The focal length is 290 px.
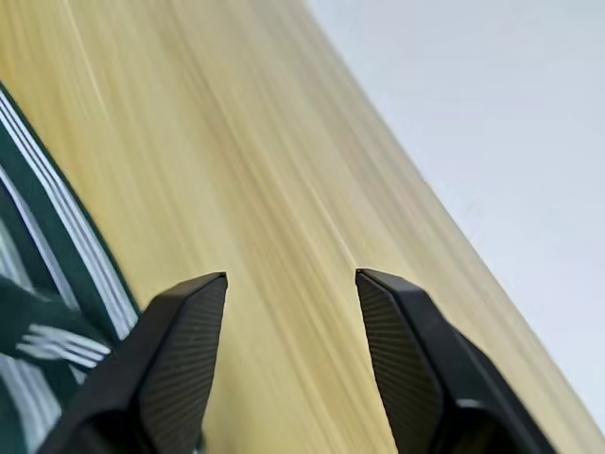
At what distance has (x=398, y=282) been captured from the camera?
0.079m

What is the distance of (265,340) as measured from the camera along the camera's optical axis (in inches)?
7.11

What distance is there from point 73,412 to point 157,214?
5.90 inches

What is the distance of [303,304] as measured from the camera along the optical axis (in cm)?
21.0

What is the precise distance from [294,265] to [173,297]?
0.155 m

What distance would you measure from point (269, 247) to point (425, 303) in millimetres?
161

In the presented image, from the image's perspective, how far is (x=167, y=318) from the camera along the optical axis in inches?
2.59

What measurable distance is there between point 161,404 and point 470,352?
0.064 metres

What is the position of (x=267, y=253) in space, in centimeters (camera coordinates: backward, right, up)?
(-21.6, -2.6, -0.7)

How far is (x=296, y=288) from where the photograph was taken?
214 millimetres

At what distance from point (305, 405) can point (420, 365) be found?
137 millimetres

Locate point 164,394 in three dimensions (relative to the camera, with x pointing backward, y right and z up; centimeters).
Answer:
(-6.0, -2.9, -3.2)

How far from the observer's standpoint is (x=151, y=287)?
0.521ft

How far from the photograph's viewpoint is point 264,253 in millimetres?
215

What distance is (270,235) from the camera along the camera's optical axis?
226mm

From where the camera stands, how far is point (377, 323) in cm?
8.0

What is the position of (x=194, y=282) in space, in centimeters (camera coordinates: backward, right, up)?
(-8.7, -3.2, -1.2)
